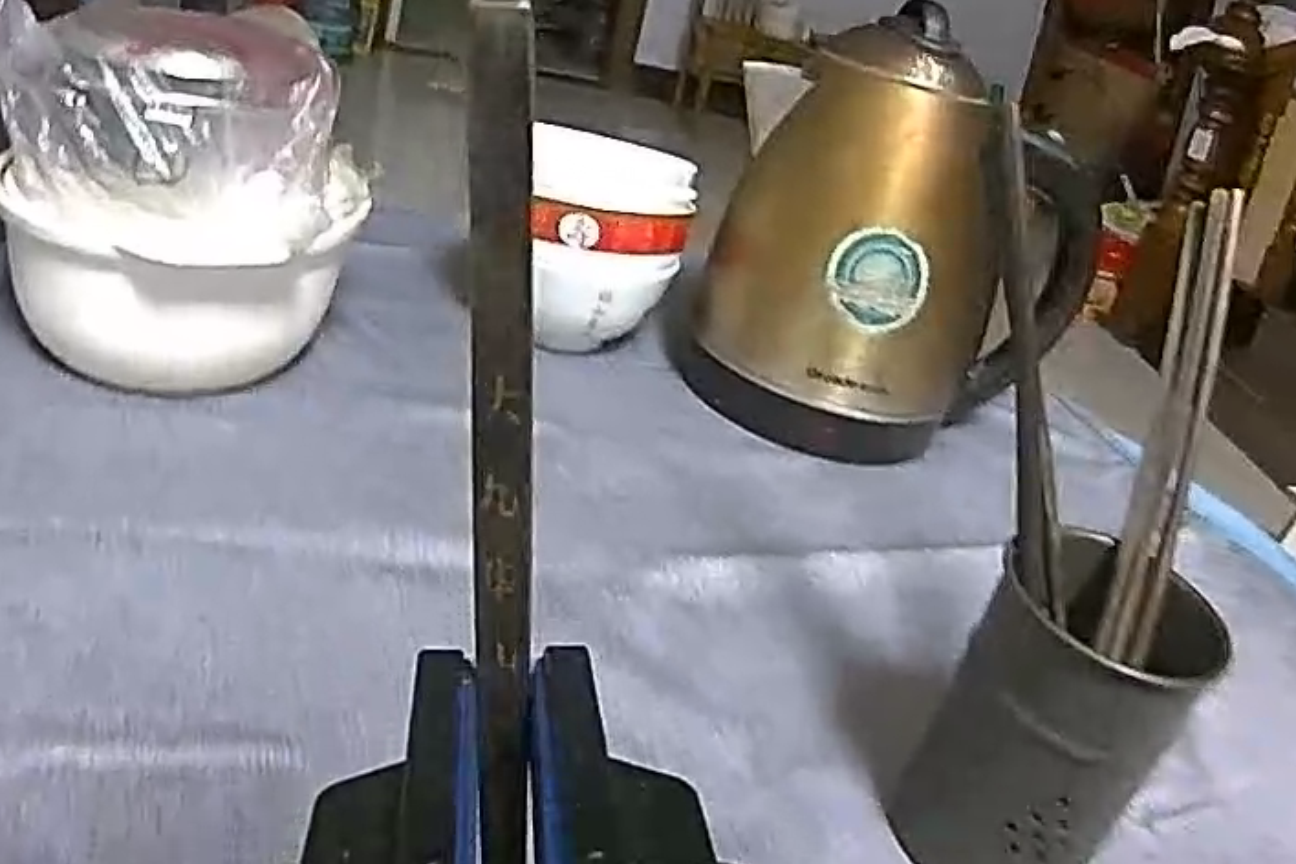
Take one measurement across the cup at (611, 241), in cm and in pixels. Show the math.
Physical span ~ 11.0 cm
Edges: (606, 345), (616, 138)
Span in the image = sqrt((616 - 606)**2 + (345 - 138)**2) = 207 px
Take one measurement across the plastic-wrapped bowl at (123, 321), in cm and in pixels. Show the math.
Physical span ~ 14.7 cm
Edges: (10, 268), (330, 299)
Span in the image = sqrt((330 - 10)**2 + (299 - 268)**2) = 321 px
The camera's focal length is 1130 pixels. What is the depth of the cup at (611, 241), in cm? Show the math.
Depth = focal length * physical span / span in the image = 1130 * 11.0 / 207 = 60.0 cm
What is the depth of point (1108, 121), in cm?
420.2
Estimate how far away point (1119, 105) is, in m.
4.167
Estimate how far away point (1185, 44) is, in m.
2.568
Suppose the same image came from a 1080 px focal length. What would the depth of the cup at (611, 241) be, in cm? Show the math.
Depth = focal length * physical span / span in the image = 1080 * 11.0 / 207 = 57.4 cm
